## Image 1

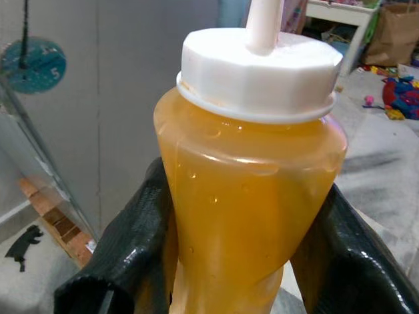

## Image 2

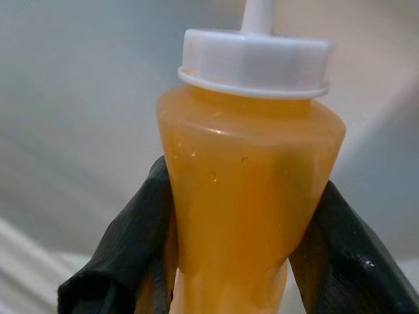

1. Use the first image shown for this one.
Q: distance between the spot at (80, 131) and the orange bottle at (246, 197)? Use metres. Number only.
0.441
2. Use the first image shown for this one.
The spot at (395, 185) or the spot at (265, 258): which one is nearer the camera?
spot at (265, 258)
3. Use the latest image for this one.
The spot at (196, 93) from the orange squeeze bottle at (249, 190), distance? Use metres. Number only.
0.026
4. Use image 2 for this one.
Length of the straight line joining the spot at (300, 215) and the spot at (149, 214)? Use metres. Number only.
0.035
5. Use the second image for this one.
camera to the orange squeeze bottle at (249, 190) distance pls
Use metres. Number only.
0.057
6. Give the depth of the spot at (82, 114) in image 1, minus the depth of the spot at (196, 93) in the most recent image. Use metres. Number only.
0.362
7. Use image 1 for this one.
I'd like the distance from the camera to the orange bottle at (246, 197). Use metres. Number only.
0.056
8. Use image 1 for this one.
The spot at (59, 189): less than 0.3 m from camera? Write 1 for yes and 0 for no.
0
